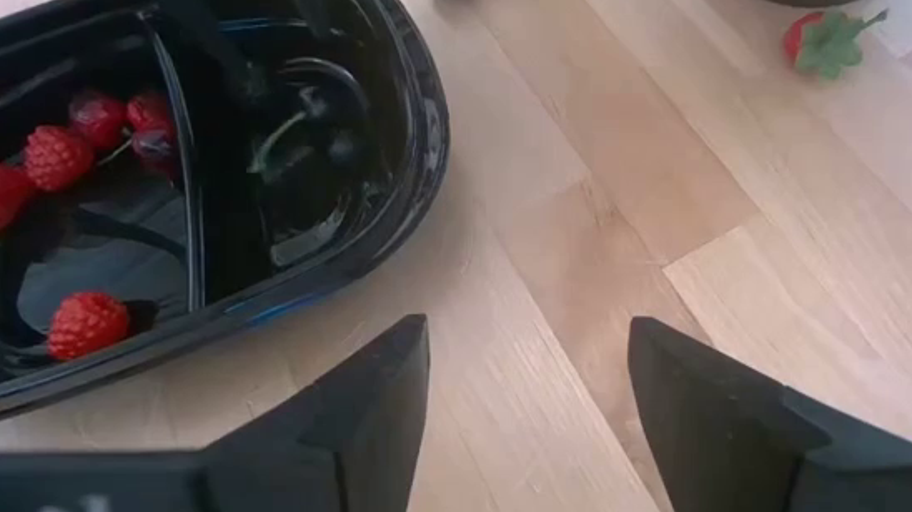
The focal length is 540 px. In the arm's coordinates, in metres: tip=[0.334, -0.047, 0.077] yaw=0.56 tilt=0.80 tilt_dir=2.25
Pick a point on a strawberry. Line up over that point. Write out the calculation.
Strawberry: at (821, 42)
Spot straight below the gripper: (546, 418)
Gap right in the image ~ 0.120 m
Gap up in the image ~ 0.147 m
Image right, in the arm's axes = (cos(yaw), sin(yaw)) = (cos(0.56), sin(0.56)) = (0.847, 0.531)
Image up, in the arm's axes = (-sin(yaw), cos(yaw)) = (-0.531, 0.847)
Move = gap right * image right + gap up * image up = 0.120 * (0.847, 0.531) + 0.147 * (-0.531, 0.847) = (0.024, 0.188) m
New position = tip + move = (0.334, -0.047) + (0.024, 0.188) = (0.358, 0.141) m
Length of the move = sqrt(0.024**2 + 0.188**2) = 0.190 m
Lined up before the move (within 0.02 m)? 0.190 >= 0.02, so no
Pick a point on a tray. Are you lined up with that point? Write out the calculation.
Tray: at (203, 210)
Spot straight below the gripper: (546, 418)
Gap right in the image ~ -0.117 m
Gap up in the image ~ 0.067 m
Image right, in the arm's axes = (cos(yaw), sin(yaw)) = (cos(0.56), sin(0.56)) = (0.847, 0.531)
Image up, in the arm's axes = (-sin(yaw), cos(yaw)) = (-0.531, 0.847)
Move = gap right * image right + gap up * image up = -0.117 * (0.847, 0.531) + 0.067 * (-0.531, 0.847) = (-0.135, -0.005) m
New position = tip + move = (0.334, -0.047) + (-0.135, -0.005) = (0.199, -0.052) m
Length of the move = sqrt((-0.135)**2 + (-0.005)**2) = 0.135 m
Lined up (within 0.02 m)? 0.135 >= 0.02, so no
